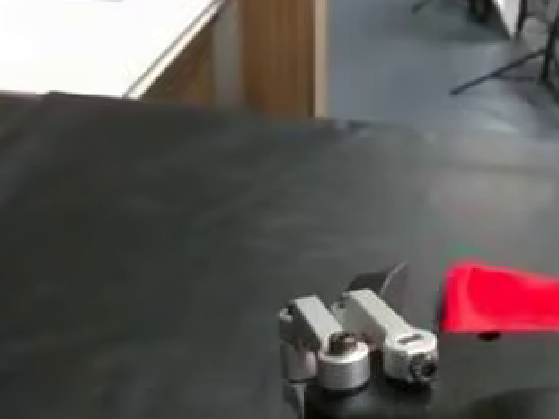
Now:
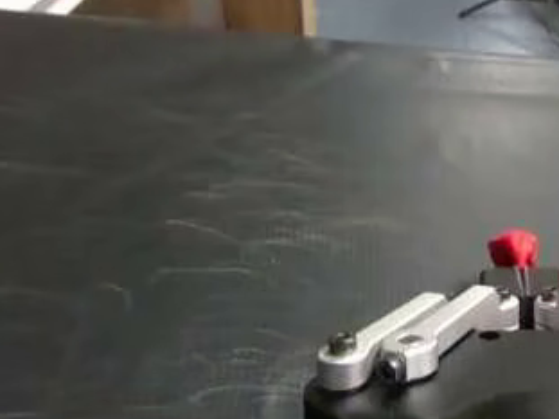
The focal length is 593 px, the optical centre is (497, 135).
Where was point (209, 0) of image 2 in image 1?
[232, 81]
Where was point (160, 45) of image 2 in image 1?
[226, 123]
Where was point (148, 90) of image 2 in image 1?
[221, 155]
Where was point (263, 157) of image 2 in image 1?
[303, 201]
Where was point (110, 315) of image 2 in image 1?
[214, 294]
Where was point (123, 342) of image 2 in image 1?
[223, 309]
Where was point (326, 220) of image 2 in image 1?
[347, 242]
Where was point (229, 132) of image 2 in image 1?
[279, 184]
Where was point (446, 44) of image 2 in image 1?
[439, 120]
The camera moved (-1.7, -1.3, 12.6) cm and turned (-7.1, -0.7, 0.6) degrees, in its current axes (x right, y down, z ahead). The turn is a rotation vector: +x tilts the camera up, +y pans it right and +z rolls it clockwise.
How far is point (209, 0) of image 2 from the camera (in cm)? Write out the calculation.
In image 1: (232, 81)
Lens distortion: small
With the camera's turn undone = (232, 81) rotated by (7.1, 0.7, -0.6) degrees = (235, 9)
Parallax in x = 235 − 209 = 26 px
Pixels from centre = 235 − 497 = -262 px
Depth = (focal length × move right − pixels from centre × move ahead) / parallax = (593 × (-1.7) − (-262) × 12.6) / 26 = (-1008.1 − (-3301.2)) / 26 = 2293.1 / 26 = 88.2 cm
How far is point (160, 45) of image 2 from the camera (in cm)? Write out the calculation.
In image 1: (226, 123)
Lens distortion: small
With the camera's turn undone = (226, 123) rotated by (7.1, 0.7, -0.6) degrees = (232, 52)
Parallax in x = 232 − 160 = 72 px
Pixels from centre = 232 − 497 = -265 px
Depth = (focal length × move right − pixels from centre × move ahead) / parallax = (593 × (-1.7) − (-265) × 12.6) / 72 = (-1008.1 − (-3339)) / 72 = 2330.9 / 72 = 32.4 cm
